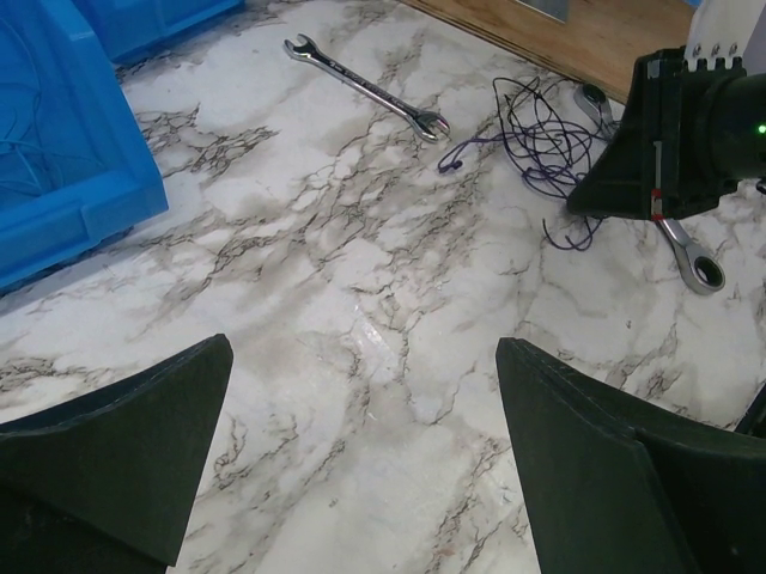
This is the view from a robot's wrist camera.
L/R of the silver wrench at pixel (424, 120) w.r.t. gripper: right
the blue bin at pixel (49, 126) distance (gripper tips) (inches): 11
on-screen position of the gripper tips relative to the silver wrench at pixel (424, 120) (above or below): below
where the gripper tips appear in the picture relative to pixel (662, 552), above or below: above
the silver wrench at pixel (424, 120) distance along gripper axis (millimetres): 273
